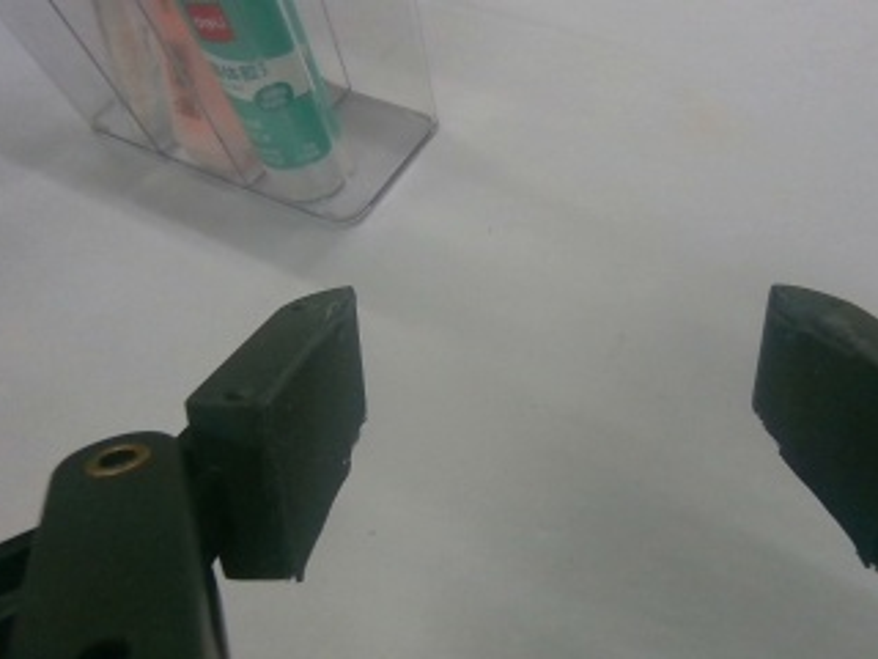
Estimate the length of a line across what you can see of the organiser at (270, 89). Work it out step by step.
Real size ≈ 13.0 cm
Edges: (78, 111), (434, 111)
Size in pixels = 434 − 78 = 356 px
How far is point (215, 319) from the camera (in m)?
0.178
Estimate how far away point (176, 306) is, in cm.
18.1
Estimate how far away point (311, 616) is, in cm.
13.4
